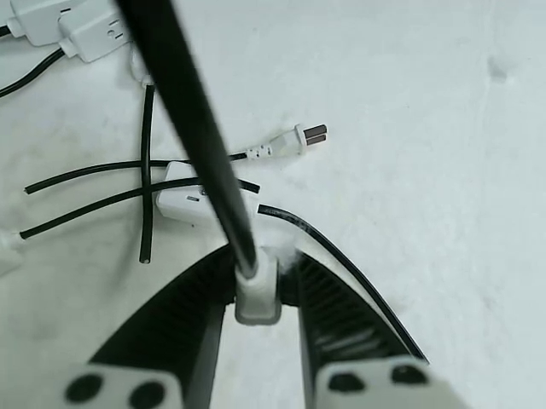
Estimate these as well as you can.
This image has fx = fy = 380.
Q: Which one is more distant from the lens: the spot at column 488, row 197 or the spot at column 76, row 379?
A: The spot at column 488, row 197.
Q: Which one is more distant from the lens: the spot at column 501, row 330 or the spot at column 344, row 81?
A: The spot at column 344, row 81.
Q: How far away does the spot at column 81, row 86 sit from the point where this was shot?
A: Approx. 25.1 centimetres.
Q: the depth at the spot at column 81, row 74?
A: Approx. 25.4 centimetres.
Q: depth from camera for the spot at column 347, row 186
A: Approx. 24.4 centimetres.
